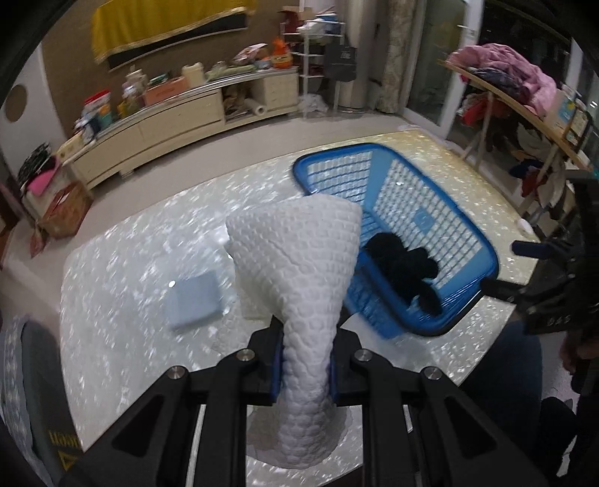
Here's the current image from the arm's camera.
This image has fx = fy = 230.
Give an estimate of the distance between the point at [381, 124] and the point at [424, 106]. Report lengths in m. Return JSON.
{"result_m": 0.548}
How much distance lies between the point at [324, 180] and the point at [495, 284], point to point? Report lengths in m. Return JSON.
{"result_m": 0.264}
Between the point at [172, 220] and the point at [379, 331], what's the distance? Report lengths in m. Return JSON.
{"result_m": 0.413}
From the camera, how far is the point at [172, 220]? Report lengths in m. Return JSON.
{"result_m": 0.399}
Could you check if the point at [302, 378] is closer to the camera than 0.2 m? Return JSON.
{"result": true}
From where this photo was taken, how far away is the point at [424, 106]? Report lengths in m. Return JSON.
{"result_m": 1.578}
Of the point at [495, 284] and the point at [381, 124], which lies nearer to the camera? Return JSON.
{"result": "point at [495, 284]"}
